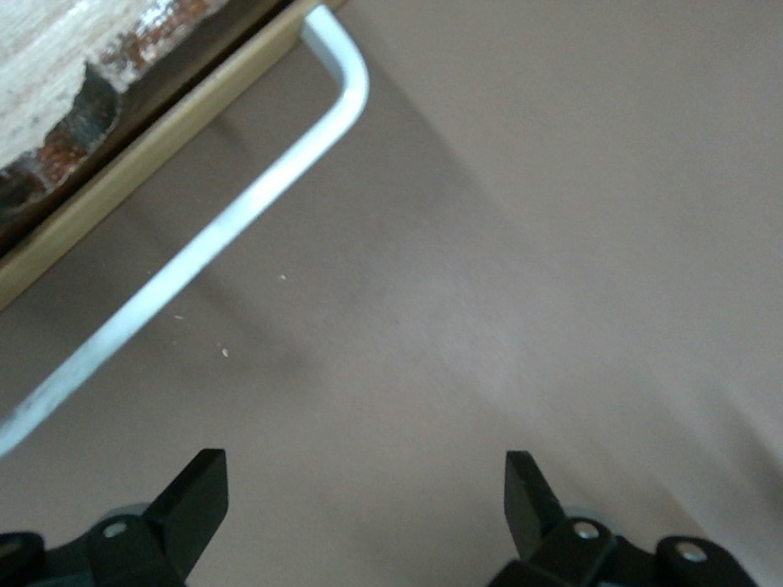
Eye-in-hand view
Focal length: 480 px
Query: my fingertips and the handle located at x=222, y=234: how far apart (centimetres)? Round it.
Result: 9 centimetres away.
